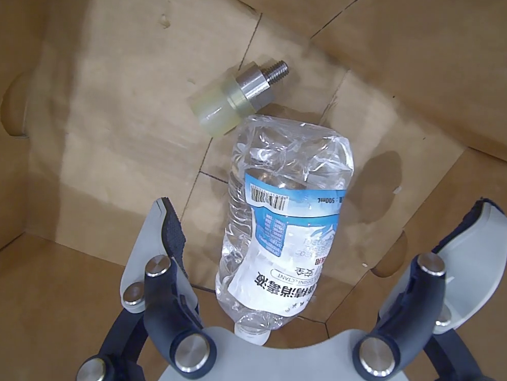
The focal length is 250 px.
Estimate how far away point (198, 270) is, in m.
0.22
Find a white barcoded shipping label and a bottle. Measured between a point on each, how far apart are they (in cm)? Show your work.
White barcoded shipping label: pixel (293, 225), depth ≈ 13.0 cm
Bottle: pixel (290, 175), depth ≈ 12.8 cm
Difference across the image ≈ 2.5 cm
Depth difference = 13.0 - 12.8 = 0.2 cm
Distance = √(difference across the image² + depth difference²) = √(2.5² + 0.2²) = 2.5 cm
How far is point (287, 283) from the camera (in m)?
0.14
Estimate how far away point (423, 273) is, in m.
0.07
